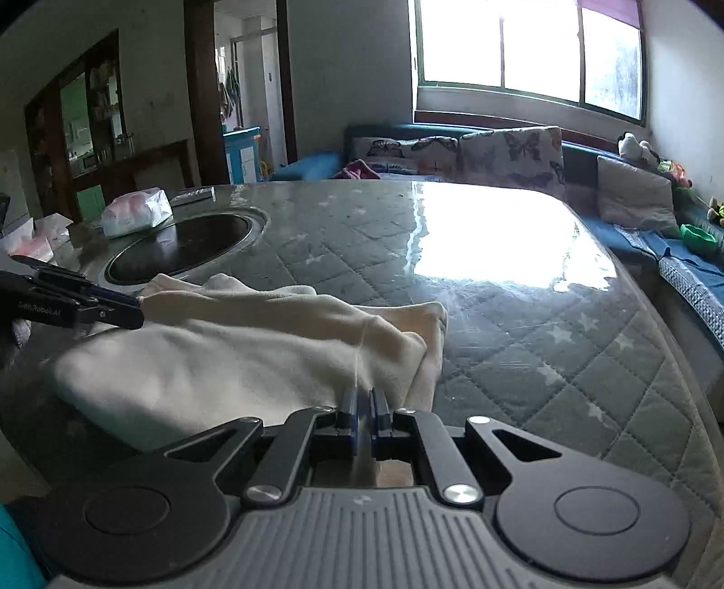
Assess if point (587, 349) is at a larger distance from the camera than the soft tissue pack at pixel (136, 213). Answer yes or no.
No.
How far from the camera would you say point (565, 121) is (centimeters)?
It's roughly 206.1 centimeters from the lens.
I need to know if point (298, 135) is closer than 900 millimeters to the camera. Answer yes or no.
No.
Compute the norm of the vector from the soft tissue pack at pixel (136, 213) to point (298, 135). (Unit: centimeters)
Around 191.0 centimeters, point to point.
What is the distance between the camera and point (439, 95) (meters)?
2.212 meters from the camera.
